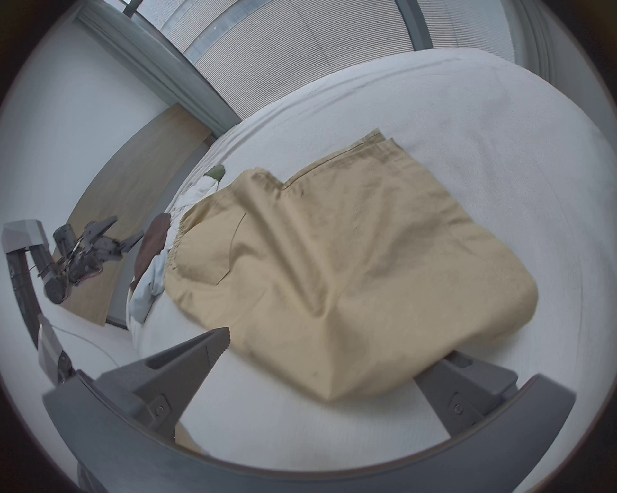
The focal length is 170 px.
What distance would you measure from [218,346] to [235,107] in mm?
1521

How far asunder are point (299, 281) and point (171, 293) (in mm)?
239

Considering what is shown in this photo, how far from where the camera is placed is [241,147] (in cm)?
51.4

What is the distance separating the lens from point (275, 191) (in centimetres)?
22.7

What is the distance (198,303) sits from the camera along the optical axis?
0.596ft

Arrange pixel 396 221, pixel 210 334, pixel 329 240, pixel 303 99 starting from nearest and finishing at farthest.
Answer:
pixel 210 334 → pixel 396 221 → pixel 329 240 → pixel 303 99

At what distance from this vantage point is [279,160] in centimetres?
30.7

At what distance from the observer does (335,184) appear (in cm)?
19.3

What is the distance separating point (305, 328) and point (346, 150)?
0.214 m

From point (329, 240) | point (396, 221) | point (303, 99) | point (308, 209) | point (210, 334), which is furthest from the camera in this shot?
point (303, 99)

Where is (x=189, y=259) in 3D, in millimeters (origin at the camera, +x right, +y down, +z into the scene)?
(-180, 19, 222)

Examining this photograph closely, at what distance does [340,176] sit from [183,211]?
0.424 m

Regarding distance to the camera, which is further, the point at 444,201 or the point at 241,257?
the point at 241,257

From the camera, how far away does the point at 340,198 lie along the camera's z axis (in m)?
0.180

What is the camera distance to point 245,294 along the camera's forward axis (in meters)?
0.164

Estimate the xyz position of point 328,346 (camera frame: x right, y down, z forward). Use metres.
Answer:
(0.015, 0.072, 0.110)

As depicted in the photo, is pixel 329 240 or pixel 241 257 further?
pixel 241 257

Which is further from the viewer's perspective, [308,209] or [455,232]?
[308,209]

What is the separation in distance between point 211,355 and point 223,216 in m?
0.226

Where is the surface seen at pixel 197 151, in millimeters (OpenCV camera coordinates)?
(-826, -716, 1005)

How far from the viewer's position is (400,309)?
94 mm

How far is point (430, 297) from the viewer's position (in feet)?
0.294

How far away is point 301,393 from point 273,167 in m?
0.340
